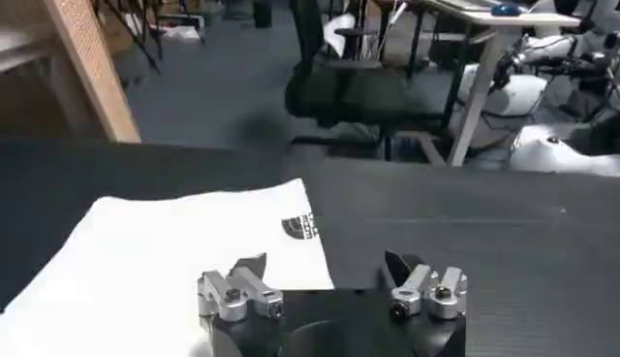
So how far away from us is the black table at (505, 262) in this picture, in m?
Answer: Around 0.236m.
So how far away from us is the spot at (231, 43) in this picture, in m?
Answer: Around 3.932m.
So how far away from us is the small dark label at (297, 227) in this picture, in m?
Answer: Around 0.260m.
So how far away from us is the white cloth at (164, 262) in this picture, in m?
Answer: Around 0.229m.
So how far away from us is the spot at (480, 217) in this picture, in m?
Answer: Around 0.275m.
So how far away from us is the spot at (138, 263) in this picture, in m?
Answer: Around 0.226m.
